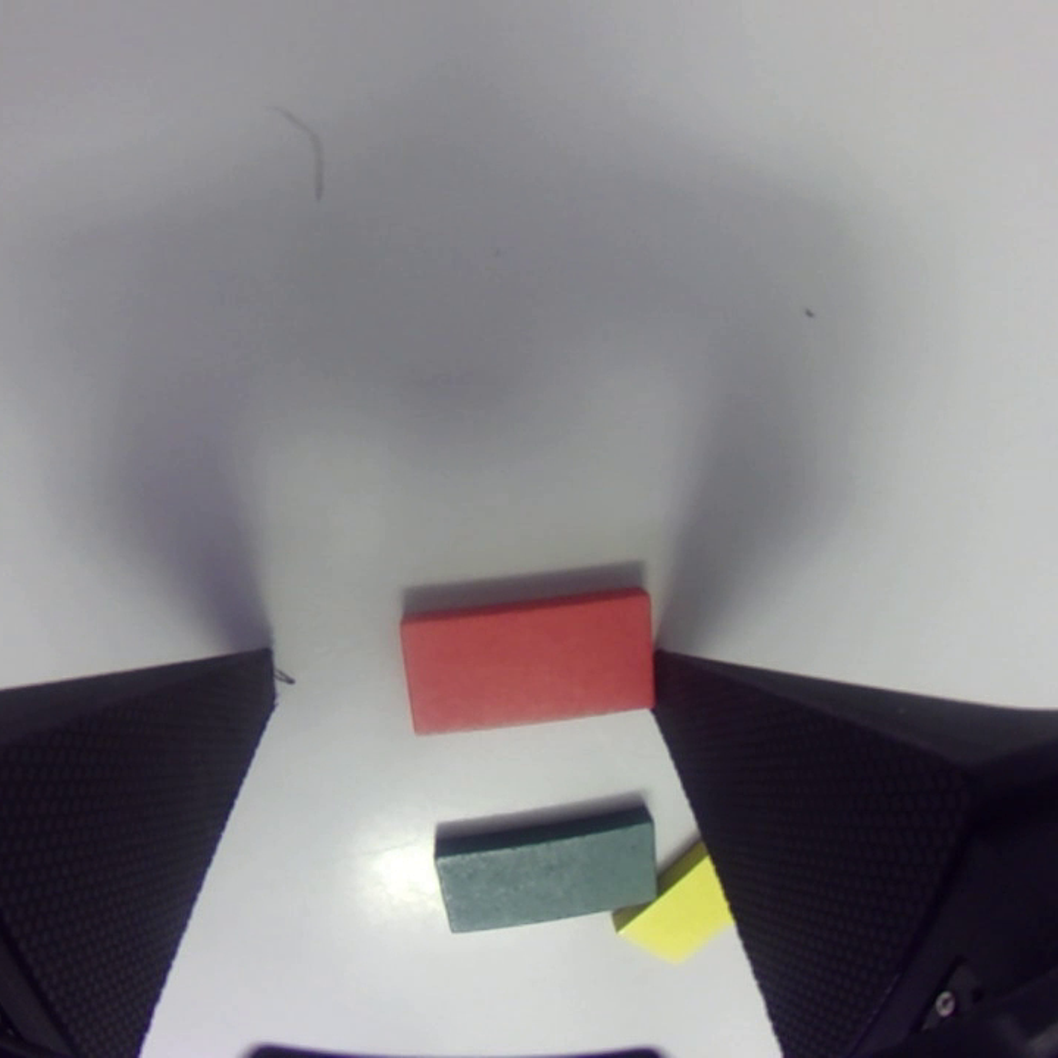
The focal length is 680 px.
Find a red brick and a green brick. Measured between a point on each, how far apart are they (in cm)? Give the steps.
Red brick: at (529, 659), depth: about 10.5 cm
Green brick: at (544, 869), depth: about 11.0 cm
Gap across the image: about 4.3 cm
Depth gap = 11.0 - 10.5 = 0.5 cm
Total distance = sqrt(gap across the image^2 + depth gap^2) = sqrt(4.3^2 + 0.5^2) = 4.3 cm
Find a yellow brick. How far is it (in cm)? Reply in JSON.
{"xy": [678, 907], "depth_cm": 11.2}
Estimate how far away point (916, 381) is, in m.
0.106
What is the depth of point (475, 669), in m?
0.105
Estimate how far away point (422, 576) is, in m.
0.110
